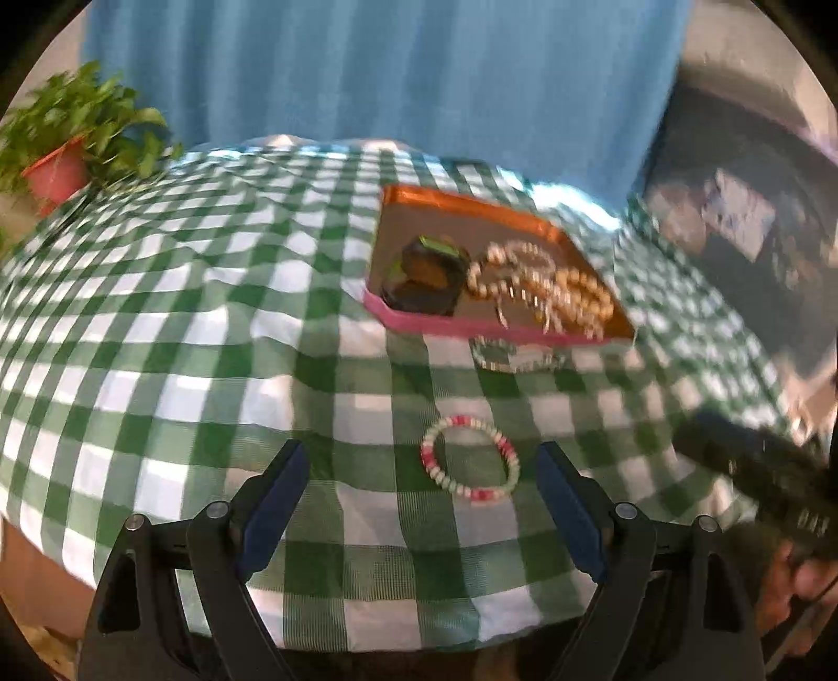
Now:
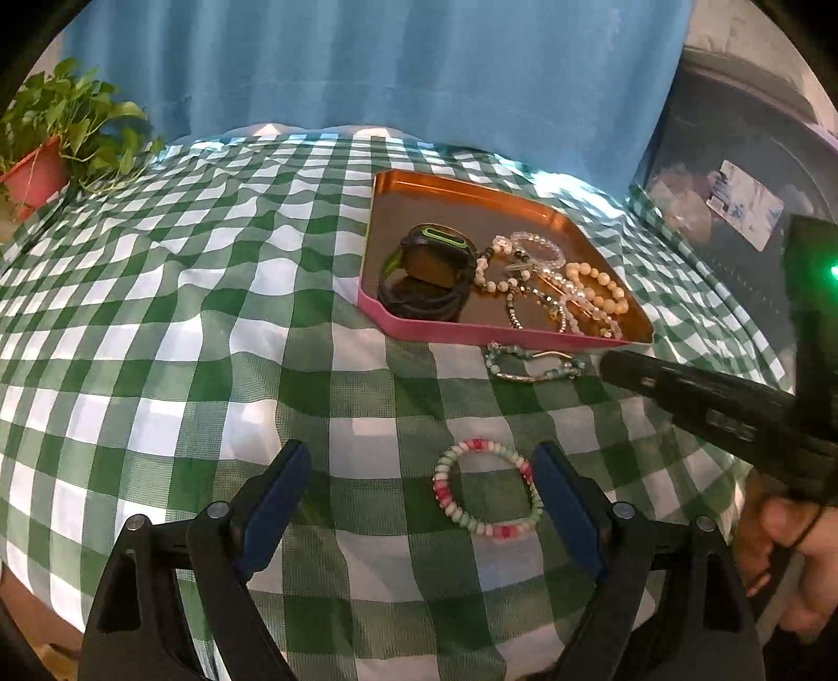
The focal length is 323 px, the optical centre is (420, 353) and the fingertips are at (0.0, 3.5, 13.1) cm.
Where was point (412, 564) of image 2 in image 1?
[399, 518]
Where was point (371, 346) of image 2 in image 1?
[373, 336]
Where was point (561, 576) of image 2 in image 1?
[534, 542]
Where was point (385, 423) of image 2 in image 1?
[382, 399]
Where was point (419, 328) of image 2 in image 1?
[416, 323]
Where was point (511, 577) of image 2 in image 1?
[487, 537]
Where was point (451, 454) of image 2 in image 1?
[437, 426]
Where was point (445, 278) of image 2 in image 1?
[440, 281]
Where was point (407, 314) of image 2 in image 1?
[406, 311]
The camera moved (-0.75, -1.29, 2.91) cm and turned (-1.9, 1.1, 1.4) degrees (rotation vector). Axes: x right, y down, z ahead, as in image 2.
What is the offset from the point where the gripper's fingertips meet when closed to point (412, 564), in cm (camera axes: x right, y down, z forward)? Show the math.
Match in image 1: (399, 518)
Lens distortion: too large to triangulate
Estimated depth ~ 11.1 cm
Right of the camera ~ -0.3 cm
Down from the camera ~ 8.6 cm
Offset = (right, down, depth) - fingertips = (-0.3, 8.6, 11.1) - (0.0, 3.5, 13.1) = (-0.3, 5.1, -2.0) cm
Would closing now pinch that exact spot? no
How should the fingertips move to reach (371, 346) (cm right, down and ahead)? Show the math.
Match in image 1: (373, 336)
Lens distortion: small
With the camera's turn undone = (373, 336) rotated by (1.9, -1.1, -1.4) degrees = (366, 326)
Parallax in y = 326 - 346 = -20 px
Pixels from centre = 326 - 353 = -27 px
Depth = (focal length * move down - pixels from centre * move ahead) / parallax = (323 * (-1.29) - (-27) * 2.91) / (-20) = (-416.67 - (-78.57)) / (-20) = -338.1 / (-20) = 16.9 cm
Right of the camera = (x - centre x) * depth / focal length = (371 - 420) * 16.9 / 323 = -2.6 cm
Down from the camera = (y - centre y) * depth / focal length = (346 - 353) * 16.9 / 323 = -0.4 cm
Offset = (right, down, depth) - fingertips = (-2.6, -0.4, 16.9) - (0.0, 3.5, 13.1) = (-2.6, -3.9, 3.8) cm
Would closing now pinch that exact spot? no
